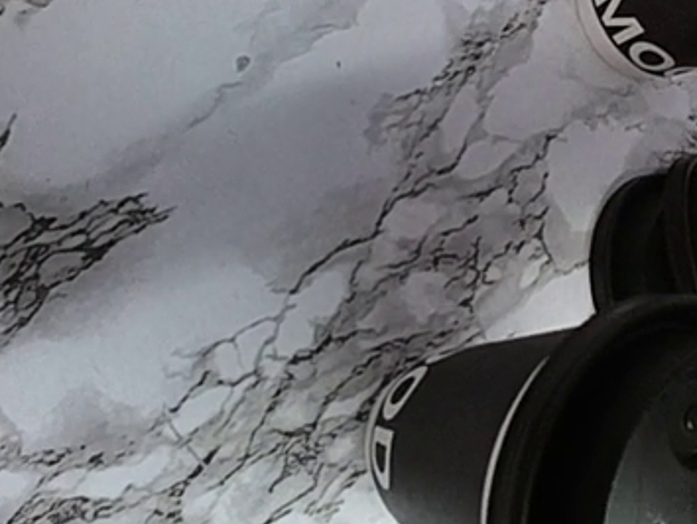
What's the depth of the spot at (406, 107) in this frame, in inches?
It's 9.1 inches away.
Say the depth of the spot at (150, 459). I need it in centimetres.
About 19.0 centimetres.
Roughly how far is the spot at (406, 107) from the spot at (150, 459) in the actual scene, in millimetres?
They're about 146 millimetres apart.
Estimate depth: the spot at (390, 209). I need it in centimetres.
Close to 22.5 centimetres.
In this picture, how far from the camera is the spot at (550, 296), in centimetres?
About 24.3 centimetres.
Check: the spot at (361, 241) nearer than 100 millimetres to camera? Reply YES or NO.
NO.
